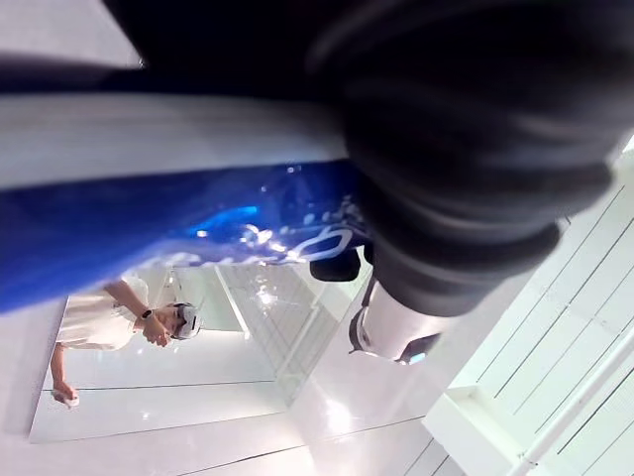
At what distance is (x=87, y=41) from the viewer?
0.31 meters

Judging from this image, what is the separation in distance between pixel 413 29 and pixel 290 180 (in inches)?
1.28

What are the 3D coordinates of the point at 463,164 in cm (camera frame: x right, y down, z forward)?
(2.4, -1.5, 5.3)

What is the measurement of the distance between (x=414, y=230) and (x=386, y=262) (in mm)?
12

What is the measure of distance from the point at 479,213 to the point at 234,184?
0.05 metres

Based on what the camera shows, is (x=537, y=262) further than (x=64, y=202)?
Yes

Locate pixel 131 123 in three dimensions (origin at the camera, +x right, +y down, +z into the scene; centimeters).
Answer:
(-2.7, -1.8, 4.2)

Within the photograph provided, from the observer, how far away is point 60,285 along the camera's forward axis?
0.168 ft

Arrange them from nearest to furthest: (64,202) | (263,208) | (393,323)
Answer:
(64,202) < (263,208) < (393,323)

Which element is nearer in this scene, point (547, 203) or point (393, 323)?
point (547, 203)

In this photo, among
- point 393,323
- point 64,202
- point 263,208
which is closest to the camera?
point 64,202

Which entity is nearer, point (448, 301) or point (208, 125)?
point (208, 125)

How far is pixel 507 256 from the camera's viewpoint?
6.4 cm

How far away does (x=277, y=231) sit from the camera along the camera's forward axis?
6.8cm

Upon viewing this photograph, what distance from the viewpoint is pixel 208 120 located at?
0.159ft

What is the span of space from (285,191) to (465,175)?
0.112 ft

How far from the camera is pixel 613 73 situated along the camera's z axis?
0.143 feet

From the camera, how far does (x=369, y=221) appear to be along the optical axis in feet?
0.22

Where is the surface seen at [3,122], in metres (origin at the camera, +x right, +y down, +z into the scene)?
(-0.038, -0.015, 0.035)

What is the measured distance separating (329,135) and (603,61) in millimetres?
43

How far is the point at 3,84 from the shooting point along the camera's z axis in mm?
34

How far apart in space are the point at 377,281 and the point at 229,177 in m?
0.05

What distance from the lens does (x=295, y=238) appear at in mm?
72
